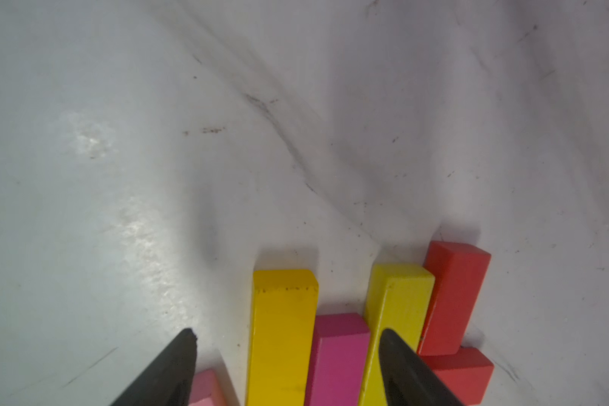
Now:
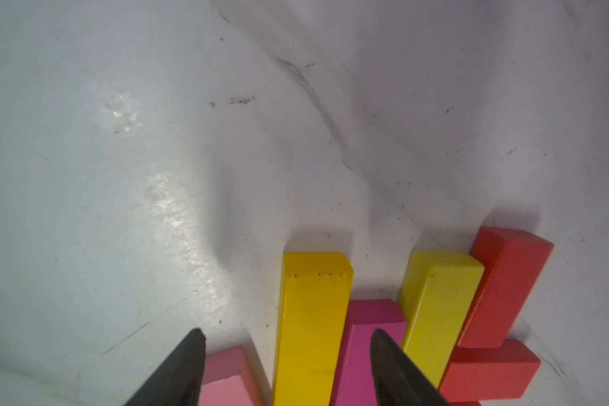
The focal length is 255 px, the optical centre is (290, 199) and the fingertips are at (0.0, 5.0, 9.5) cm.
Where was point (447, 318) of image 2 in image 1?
[407, 327]
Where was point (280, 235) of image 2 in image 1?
[250, 253]
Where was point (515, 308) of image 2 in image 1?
[465, 315]
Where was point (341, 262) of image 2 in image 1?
[307, 277]
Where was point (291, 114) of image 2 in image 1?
[259, 142]
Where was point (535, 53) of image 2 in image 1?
[460, 95]
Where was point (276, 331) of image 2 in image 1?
[247, 349]
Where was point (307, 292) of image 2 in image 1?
[276, 307]
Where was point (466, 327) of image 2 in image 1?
[425, 336]
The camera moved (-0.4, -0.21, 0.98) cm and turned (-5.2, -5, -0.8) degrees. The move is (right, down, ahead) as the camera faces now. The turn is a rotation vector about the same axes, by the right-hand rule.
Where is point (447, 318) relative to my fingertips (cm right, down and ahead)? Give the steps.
Match in image 1: (407, 327)
Lens distortion: small
Corrected for the turn = (407, 327) rotated by (5.2, 5, 0.8) degrees = (428, 306)
Disparity in x = 428 - 447 = -19 px
Pixels from centre = 428 - 290 = 138 px
Depth = (focal length × move right - pixels from centre × move ahead) / disparity = (255 × (-0.4) - 138 × 0.98) / (-19) = (-102 - 135.24) / (-19) = -237.24 / (-19) = 12.5 cm
Right of the camera ≈ 7.7 cm
Down from the camera ≈ 5.5 cm
Offset = (right, down, depth) - fingertips = (7.7, 5.5, 12.5) - (0.0, 5.0, 9.5) = (7.7, 0.5, 3.0) cm
Between the fingers? no
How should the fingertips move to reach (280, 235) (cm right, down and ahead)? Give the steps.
Match in image 1: (250, 253)
Lens distortion: small
Corrected for the turn = (250, 253) rotated by (5.2, 5, 0.8) degrees = (272, 228)
Disparity in x = 272 - 280 = -8 px, too small to triangulate
Depth ≈ 11.4 cm
Right of the camera = (x - centre x) × depth / focal length = (280 - 290) × 11.4 / 255 = -0.4 cm
Down from the camera = (y - centre y) × depth / focal length = (235 - 199) × 11.4 / 255 = 1.6 cm
Offset = (right, down, depth) - fingertips = (-0.4, 1.6, 11.4) - (0.0, 5.0, 9.5) = (-0.4, -3.4, 1.9) cm
Between the fingers? no
